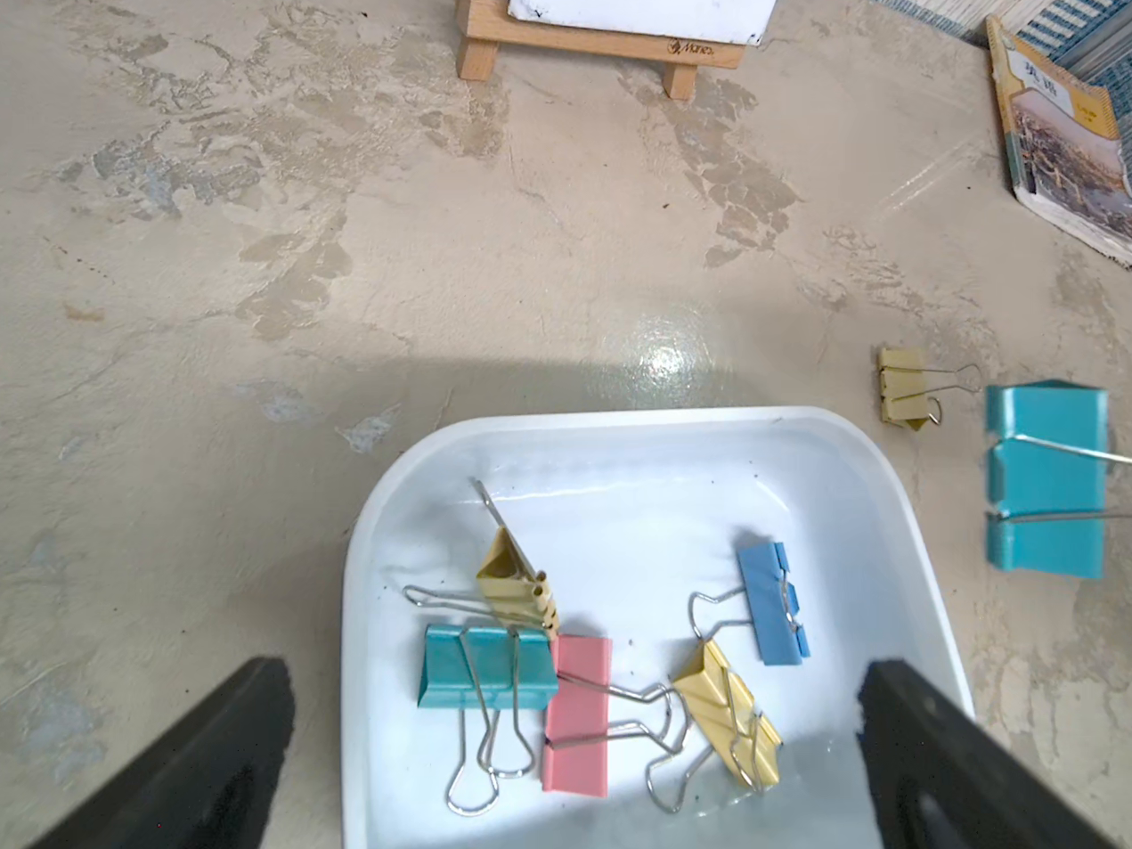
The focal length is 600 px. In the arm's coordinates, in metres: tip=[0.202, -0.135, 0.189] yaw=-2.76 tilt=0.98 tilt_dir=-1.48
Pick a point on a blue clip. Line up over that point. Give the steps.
Blue clip: at (512, 663)
Spot straight below the gripper: (422, 671)
Error right in the image ~ 0.033 m
Error up in the image ~ 0.003 m
Image right, in the arm's axes = (cos(yaw), sin(yaw)) = (cos(-2.76), sin(-2.76)) = (-0.928, -0.372)
Image up, in the arm's axes = (-sin(yaw), cos(yaw)) = (0.372, -0.928)
Move = error right * image right + error up * image up = 0.033 * (-0.928, -0.372) + 0.003 * (0.372, -0.928) = (-0.030, -0.015) m
Target = tip + move = (0.202, -0.135) + (-0.030, -0.015) = (0.172, -0.150) m
Length of the move = sqrt((-0.030)**2 + (-0.015)**2) = 0.034 m
Already lined up (within 0.02 m)? 0.034 >= 0.02, so no
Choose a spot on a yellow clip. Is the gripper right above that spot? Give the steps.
Yellow clip: at (744, 737)
Spot straight below the gripper: (422, 671)
Error right in the image ~ 0.138 m
Error up in the image ~ -0.024 m
Image right, in the arm's axes = (cos(yaw), sin(yaw)) = (cos(-2.76), sin(-2.76)) = (-0.928, -0.372)
Image up, in the arm's axes = (-sin(yaw), cos(yaw)) = (0.372, -0.928)
Move = error right * image right + error up * image up = 0.138 * (-0.928, -0.372) + (-0.024) * (0.372, -0.928) = (-0.137, -0.029) m
Target = tip + move = (0.202, -0.135) + (-0.137, -0.029) = (0.065, -0.164) m
Length of the move = sqrt((-0.137)**2 + (-0.029)**2) = 0.140 m
Lined up (within 0.02 m)? 0.140 >= 0.02, so no
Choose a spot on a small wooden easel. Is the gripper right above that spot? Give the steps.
Small wooden easel: at (488, 24)
Spot straight below the gripper: (422, 671)
Error right in the image ~ -0.002 m
Error up in the image ~ 0.291 m
Image right, in the arm's axes = (cos(yaw), sin(yaw)) = (cos(-2.76), sin(-2.76)) = (-0.928, -0.372)
Image up, in the arm's axes = (-sin(yaw), cos(yaw)) = (0.372, -0.928)
Move = error right * image right + error up * image up = -0.002 * (-0.928, -0.372) + 0.291 * (0.372, -0.928) = (0.110, -0.269) m
Target = tip + move = (0.202, -0.135) + (0.110, -0.269) = (0.312, -0.404) m
Length of the move = sqrt(0.110**2 + (-0.269)**2) = 0.291 m
Lined up (within 0.02 m)? 0.291 >= 0.02, so no
